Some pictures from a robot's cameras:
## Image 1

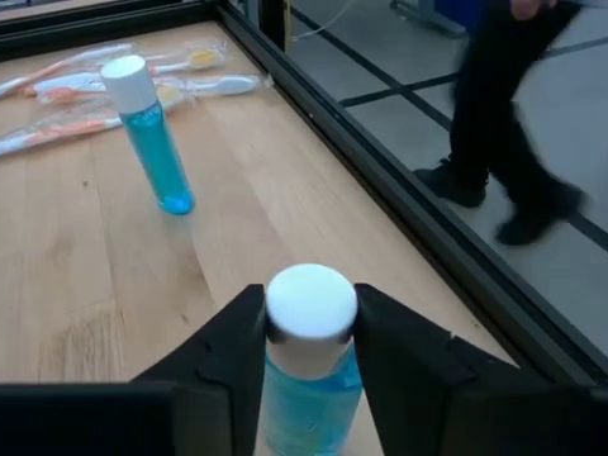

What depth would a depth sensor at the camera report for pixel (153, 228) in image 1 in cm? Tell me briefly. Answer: 23.3 centimetres, roughly.
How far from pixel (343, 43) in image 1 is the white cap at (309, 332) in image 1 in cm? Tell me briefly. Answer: That's roughly 258.4 centimetres.
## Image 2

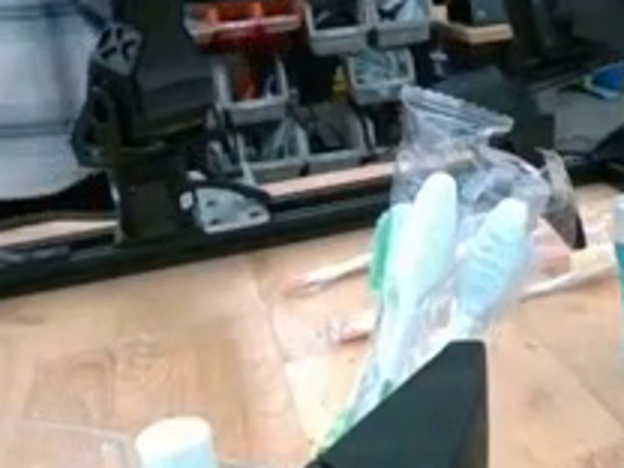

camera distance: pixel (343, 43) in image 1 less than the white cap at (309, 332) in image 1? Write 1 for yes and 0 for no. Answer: 0
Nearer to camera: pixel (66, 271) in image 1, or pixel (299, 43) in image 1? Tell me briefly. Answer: Pixel (66, 271) in image 1 is nearer the lens.
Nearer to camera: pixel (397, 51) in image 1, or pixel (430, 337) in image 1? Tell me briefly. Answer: Pixel (430, 337) in image 1 is closer.
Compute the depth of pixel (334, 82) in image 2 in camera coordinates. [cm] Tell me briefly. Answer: The depth is 234.8 centimetres.
